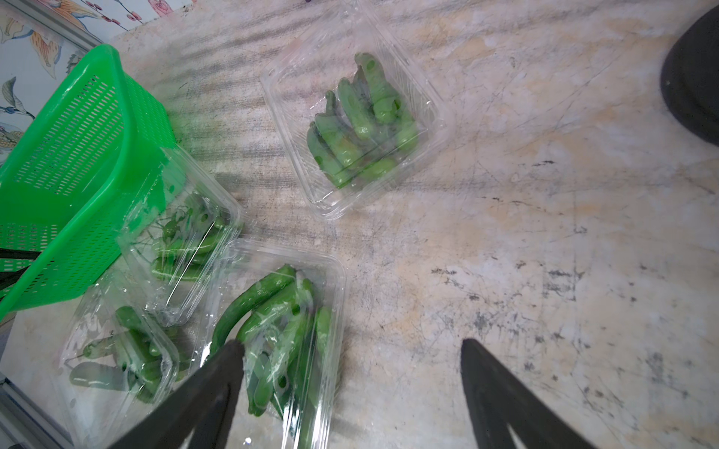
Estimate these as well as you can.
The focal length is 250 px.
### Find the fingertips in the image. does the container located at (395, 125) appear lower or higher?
Higher.

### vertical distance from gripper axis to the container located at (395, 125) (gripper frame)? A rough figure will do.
Up: 5 cm.

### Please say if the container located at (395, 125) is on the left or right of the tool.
Right.

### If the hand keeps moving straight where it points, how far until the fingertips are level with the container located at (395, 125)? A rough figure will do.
About 18 cm.

